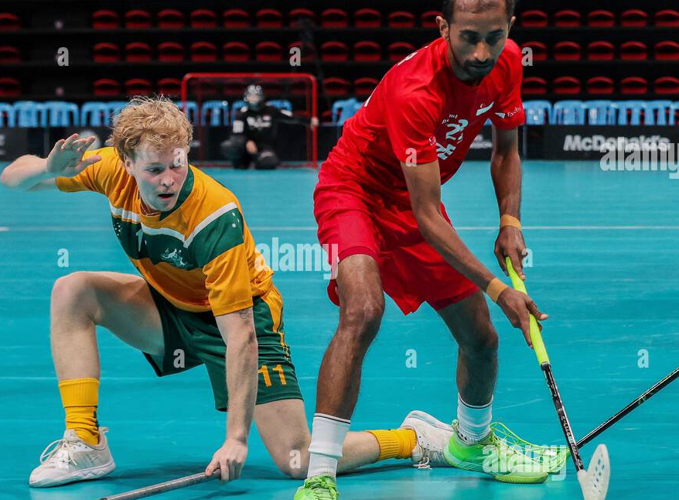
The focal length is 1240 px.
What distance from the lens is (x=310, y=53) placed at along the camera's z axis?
20674 millimetres

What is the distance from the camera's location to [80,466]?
12.8 feet

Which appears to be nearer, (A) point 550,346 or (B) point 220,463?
(B) point 220,463

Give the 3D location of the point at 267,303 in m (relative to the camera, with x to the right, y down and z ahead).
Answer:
(-0.24, 0.18, 4.13)

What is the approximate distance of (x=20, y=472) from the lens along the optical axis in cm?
398

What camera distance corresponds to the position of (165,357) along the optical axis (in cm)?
412

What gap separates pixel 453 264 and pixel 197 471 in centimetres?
114

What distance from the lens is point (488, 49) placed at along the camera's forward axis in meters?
3.49

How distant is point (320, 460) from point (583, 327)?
3298 mm

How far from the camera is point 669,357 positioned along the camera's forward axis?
225 inches

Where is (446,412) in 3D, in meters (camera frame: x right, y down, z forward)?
(0.41, 0.62, 4.76)

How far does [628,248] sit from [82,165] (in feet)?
21.7

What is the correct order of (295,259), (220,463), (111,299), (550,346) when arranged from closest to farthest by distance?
(220,463)
(111,299)
(550,346)
(295,259)

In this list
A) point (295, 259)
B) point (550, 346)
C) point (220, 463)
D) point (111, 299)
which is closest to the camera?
point (220, 463)

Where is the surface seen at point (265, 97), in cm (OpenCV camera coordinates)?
(-116, -240, 1948)

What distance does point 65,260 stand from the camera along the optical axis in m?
8.95

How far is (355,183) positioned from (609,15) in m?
18.5

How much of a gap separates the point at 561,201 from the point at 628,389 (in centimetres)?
837

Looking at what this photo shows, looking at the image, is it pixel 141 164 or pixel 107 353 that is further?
pixel 107 353

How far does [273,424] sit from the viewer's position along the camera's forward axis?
3948 millimetres

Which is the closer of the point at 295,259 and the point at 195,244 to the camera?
the point at 195,244

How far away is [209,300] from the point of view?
3.69 meters

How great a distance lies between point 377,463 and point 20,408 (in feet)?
5.13
